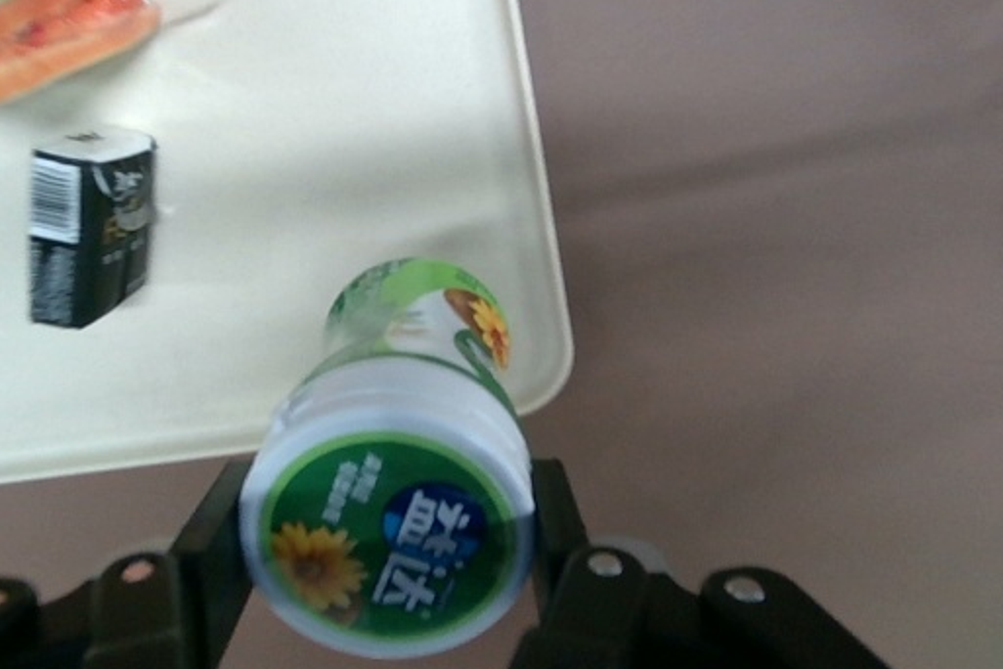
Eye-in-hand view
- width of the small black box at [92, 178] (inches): 2.0
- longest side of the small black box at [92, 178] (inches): 3.2
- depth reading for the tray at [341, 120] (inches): 12.9
